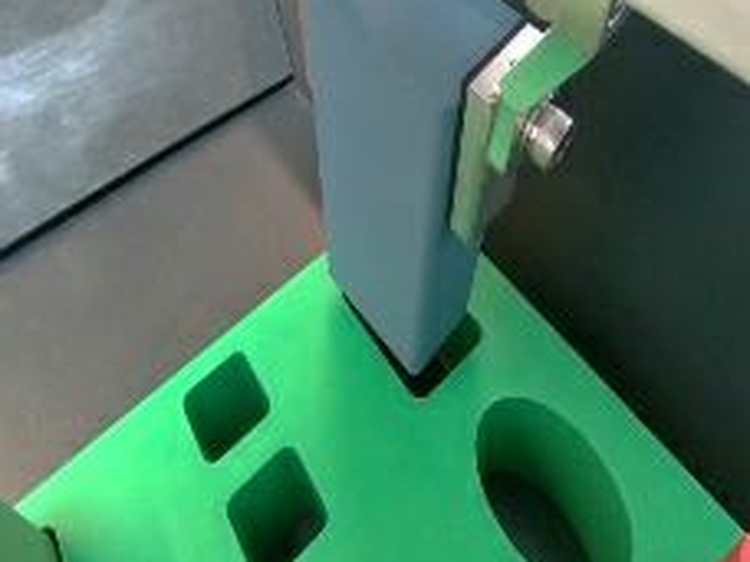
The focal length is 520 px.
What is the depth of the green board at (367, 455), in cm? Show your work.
Physical size ≈ 20.7 cm
Opposite edges: (80, 455), (669, 455)
Size in the image = 669 − 80 = 589 px
Distance = focal length × physical size ÷ size in the image = 520 × 20.7 ÷ 589 = 18.3 cm
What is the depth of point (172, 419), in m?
0.192
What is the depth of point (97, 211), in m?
0.326
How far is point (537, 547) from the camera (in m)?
0.202
